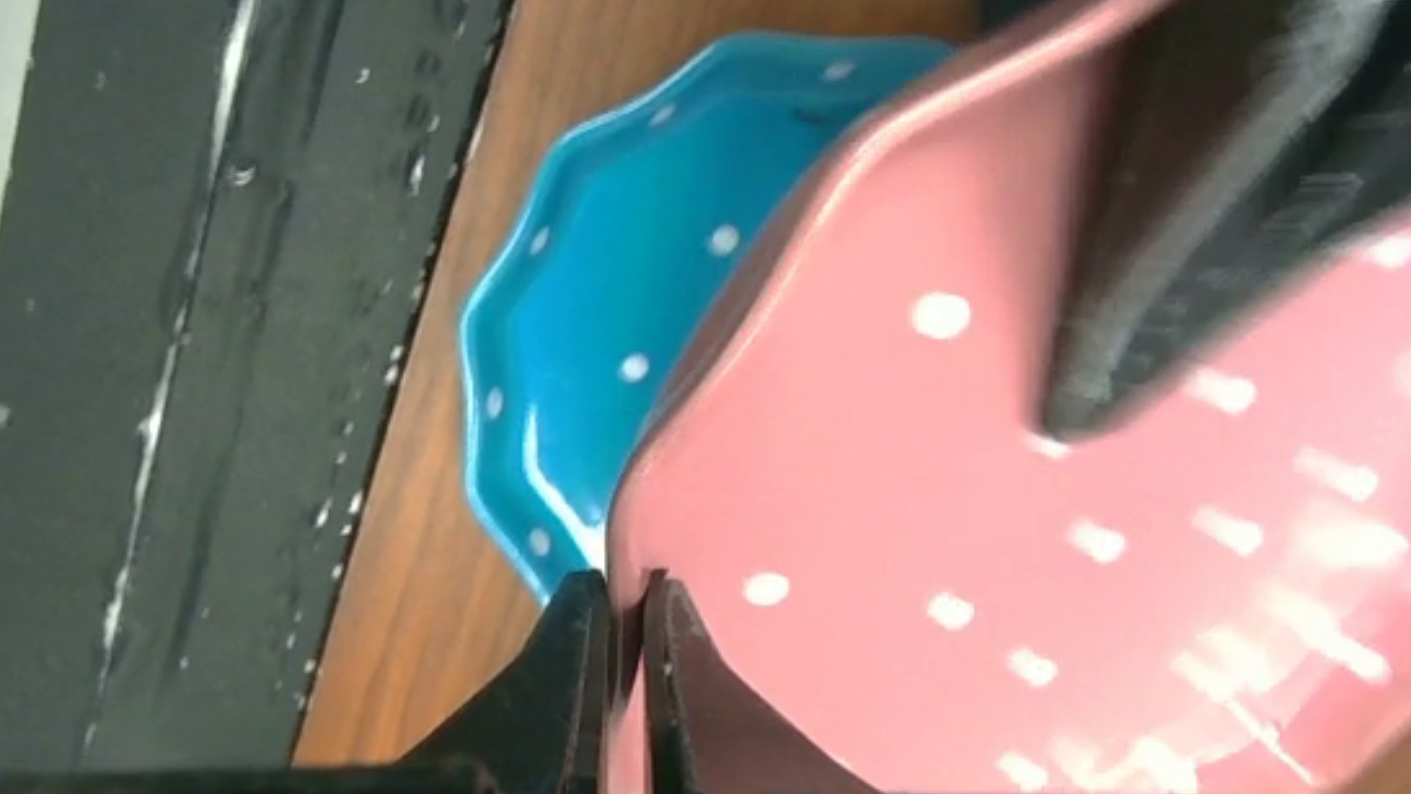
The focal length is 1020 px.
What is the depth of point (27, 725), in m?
0.315
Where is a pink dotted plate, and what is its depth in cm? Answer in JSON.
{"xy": [1190, 601], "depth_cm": 20.8}
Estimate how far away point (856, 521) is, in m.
0.173
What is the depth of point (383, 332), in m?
0.291
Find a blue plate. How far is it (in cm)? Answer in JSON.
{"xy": [649, 200], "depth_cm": 27.9}
